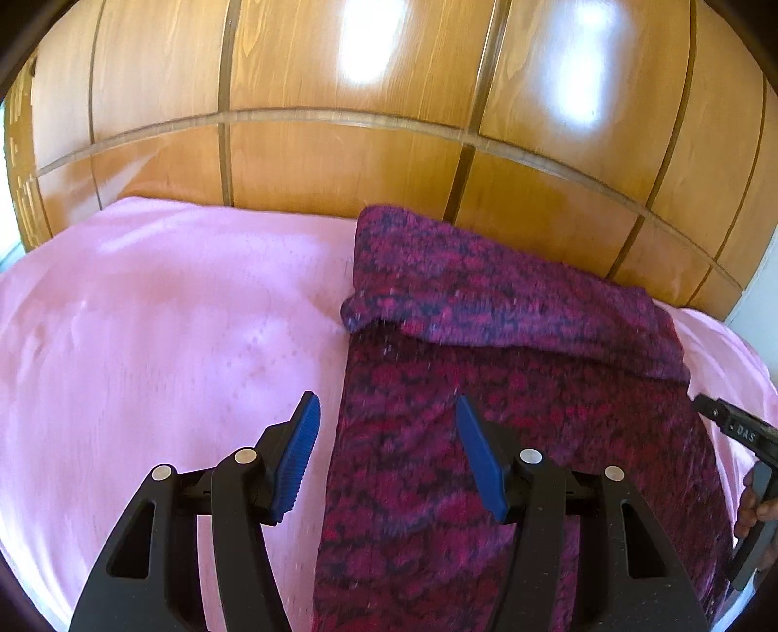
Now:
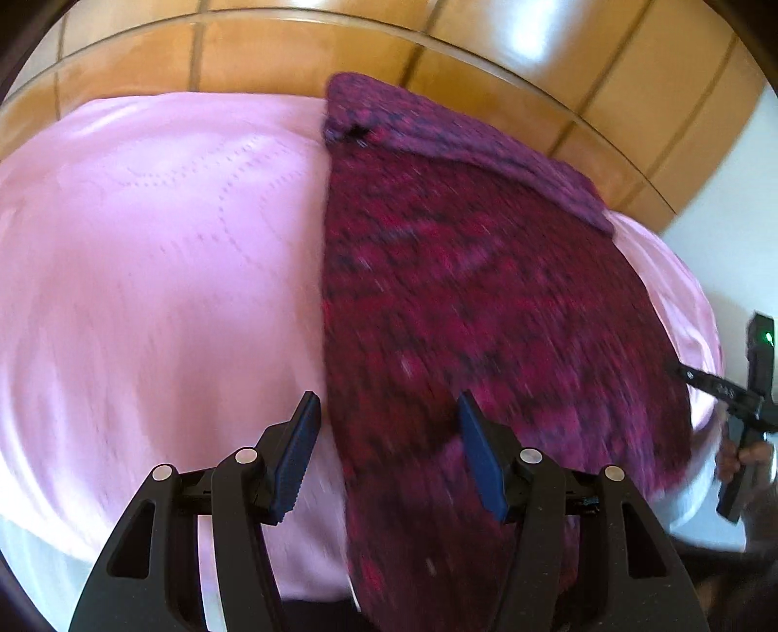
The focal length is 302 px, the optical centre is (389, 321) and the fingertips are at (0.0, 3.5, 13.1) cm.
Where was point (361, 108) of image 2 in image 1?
[385, 291]
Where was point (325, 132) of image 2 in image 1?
[345, 320]
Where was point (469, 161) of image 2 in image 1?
[526, 344]
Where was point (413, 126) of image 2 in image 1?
[452, 315]
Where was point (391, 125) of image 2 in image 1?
[424, 317]
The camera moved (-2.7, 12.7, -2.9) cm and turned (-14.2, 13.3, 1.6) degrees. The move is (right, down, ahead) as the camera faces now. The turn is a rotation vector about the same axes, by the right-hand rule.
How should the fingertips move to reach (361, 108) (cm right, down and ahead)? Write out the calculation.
Same point in image 1: (385, 291)
Lens distortion: too large to triangulate
Depth by eye ≈ 22.8 cm
Right of the camera ≈ -2.6 cm
Down from the camera ≈ -19.9 cm
From the fingertips = (right, down, depth) − fingertips = (-2.6, -19.9, 22.8) − (0.0, 3.5, 13.1) = (-2.6, -23.4, 9.7) cm
Is that point where the fingertips would close? no
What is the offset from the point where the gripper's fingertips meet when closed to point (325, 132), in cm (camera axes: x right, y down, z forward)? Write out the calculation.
Same point in image 1: (345, 320)
Lens distortion: too large to triangulate
Depth by eye ≈ 24.5 cm
Right of the camera ≈ -6.2 cm
Down from the camera ≈ -18.2 cm
From the fingertips = (right, down, depth) − fingertips = (-6.2, -18.2, 24.5) − (0.0, 3.5, 13.1) = (-6.2, -21.7, 11.4) cm
Is that point where the fingertips would close? no
